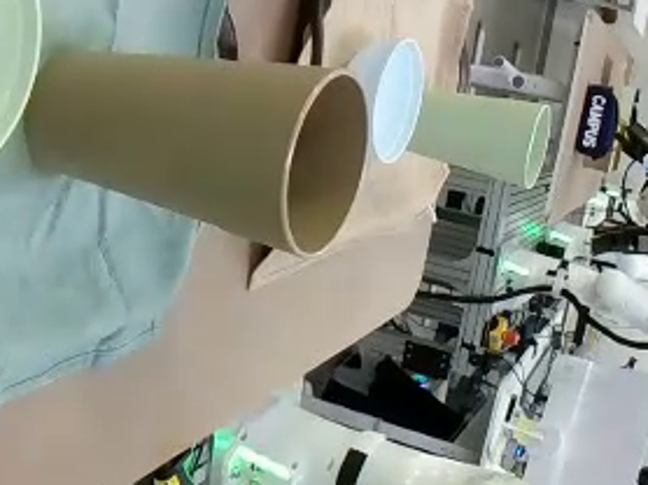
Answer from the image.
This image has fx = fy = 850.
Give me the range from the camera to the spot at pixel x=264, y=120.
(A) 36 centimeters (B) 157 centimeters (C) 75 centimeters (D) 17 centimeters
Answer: A
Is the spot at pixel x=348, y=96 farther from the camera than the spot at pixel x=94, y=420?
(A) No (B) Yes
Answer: A
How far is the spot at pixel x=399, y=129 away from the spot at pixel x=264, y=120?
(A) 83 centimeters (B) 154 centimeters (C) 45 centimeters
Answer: C
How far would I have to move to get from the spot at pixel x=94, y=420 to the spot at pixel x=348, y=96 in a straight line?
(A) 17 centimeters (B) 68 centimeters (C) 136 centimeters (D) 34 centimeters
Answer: D
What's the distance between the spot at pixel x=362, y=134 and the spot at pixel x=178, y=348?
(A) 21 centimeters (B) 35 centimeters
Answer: B
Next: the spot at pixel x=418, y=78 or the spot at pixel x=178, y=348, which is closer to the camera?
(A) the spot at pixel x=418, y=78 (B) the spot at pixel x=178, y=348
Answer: B
